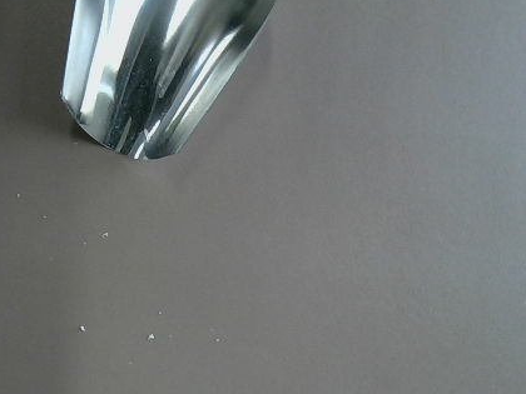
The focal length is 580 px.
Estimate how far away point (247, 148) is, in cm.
33.2
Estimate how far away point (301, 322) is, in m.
0.339
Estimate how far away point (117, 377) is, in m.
0.335
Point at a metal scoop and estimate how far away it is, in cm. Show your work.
Pixel: (164, 48)
Edge pixels: (69, 35), (241, 61)
Apparent size = sqrt((241 - 69)**2 + (61 - 35)**2) = 174 px
Physical size ~ 9.2 cm
Distance from the camera = focal length * physical size / apparent size = 580 * 9.2 / 174 = 30.7 cm
